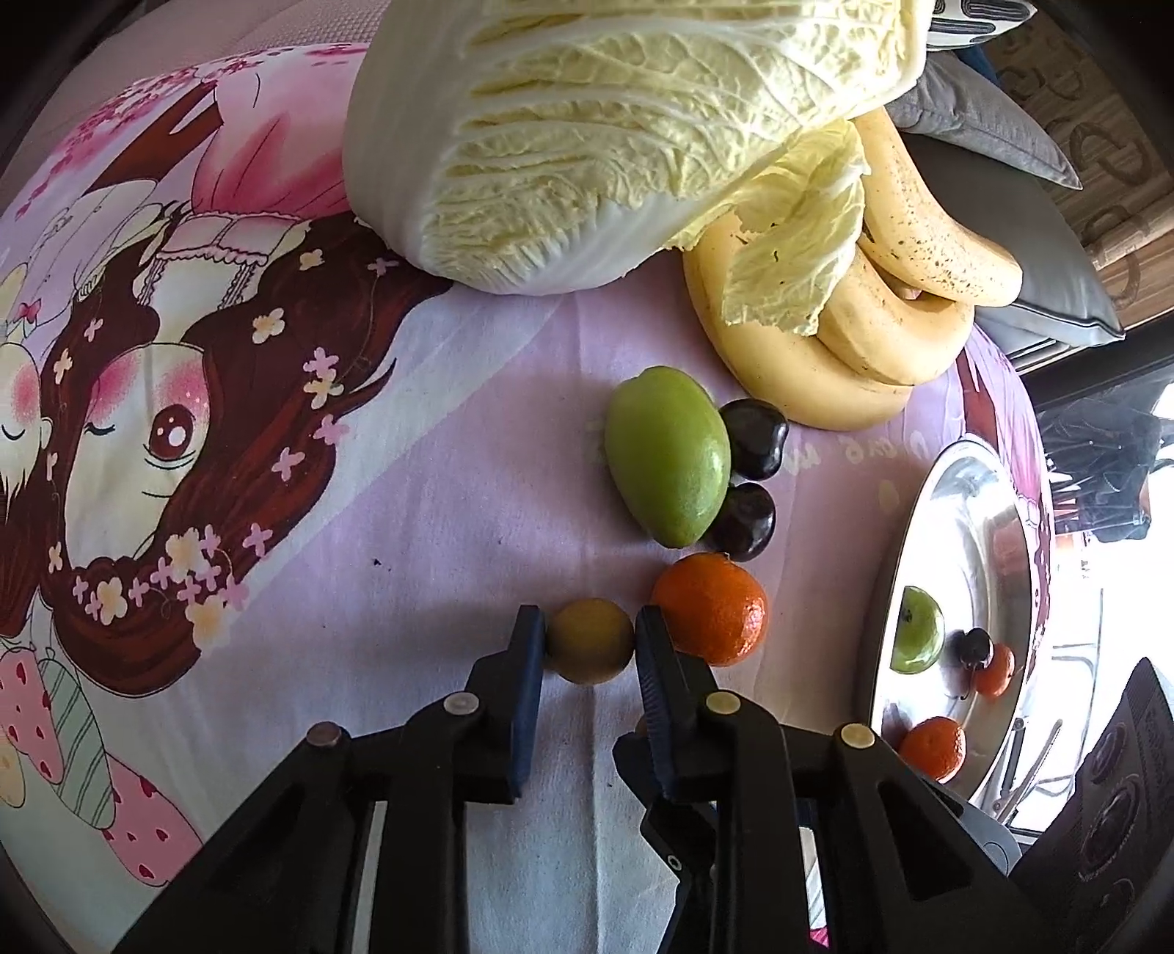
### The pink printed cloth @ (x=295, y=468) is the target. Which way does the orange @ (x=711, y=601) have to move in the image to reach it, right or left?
left

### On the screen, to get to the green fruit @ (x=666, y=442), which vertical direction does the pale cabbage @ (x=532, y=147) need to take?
down

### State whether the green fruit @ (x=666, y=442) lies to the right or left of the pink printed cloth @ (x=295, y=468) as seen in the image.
right

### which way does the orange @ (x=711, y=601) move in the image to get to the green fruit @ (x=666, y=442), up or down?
up

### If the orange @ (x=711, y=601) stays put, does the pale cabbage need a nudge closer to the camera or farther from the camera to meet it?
farther

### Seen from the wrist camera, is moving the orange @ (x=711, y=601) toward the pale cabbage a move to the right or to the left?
left

